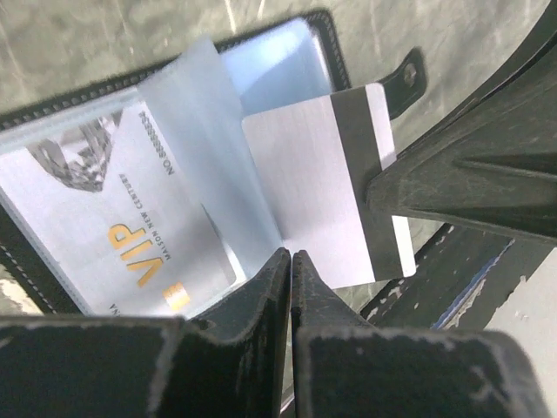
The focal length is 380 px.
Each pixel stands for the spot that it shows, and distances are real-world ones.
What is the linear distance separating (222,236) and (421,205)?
8.2 centimetres

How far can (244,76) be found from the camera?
150 mm

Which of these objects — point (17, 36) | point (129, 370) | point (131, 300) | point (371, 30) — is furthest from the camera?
point (371, 30)

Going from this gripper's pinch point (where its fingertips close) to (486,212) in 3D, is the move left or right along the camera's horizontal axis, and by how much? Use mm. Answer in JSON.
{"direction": "right", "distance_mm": 73}

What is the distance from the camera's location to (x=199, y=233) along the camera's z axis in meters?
0.16

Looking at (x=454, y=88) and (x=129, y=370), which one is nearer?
(x=129, y=370)

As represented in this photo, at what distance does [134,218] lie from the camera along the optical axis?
14.5 cm

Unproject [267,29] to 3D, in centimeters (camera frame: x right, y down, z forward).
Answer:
(-0.4, -7.7, 16.1)

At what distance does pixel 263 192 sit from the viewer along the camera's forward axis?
15.6 centimetres

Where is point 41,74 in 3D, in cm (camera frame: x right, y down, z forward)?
(-7.8, -4.4, 12.9)

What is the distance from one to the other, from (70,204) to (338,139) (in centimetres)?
9.7

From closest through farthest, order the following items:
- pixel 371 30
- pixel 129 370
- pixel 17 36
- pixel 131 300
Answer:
1. pixel 129 370
2. pixel 17 36
3. pixel 131 300
4. pixel 371 30

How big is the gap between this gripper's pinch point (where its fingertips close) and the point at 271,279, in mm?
44

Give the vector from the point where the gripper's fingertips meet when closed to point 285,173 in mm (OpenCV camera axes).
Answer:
(-2, -33, 3)

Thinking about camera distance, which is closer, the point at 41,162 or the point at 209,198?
the point at 41,162

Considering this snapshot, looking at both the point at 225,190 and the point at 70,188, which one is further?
the point at 225,190

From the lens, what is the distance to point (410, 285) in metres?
0.25

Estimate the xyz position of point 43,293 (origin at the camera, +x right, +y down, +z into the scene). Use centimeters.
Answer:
(-8.5, 3.1, 14.3)

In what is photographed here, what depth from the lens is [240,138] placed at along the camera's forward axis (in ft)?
0.49

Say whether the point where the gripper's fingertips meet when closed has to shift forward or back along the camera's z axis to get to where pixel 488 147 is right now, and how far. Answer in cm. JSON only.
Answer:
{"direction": "back", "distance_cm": 2.4}

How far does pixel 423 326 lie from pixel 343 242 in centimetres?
15.0

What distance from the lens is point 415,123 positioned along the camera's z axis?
215 millimetres

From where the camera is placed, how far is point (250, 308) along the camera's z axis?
0.09 m

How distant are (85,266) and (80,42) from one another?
0.08 metres

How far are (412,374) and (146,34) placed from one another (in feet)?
0.48

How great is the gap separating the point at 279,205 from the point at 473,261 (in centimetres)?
19.2

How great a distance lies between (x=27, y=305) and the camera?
5.62 inches
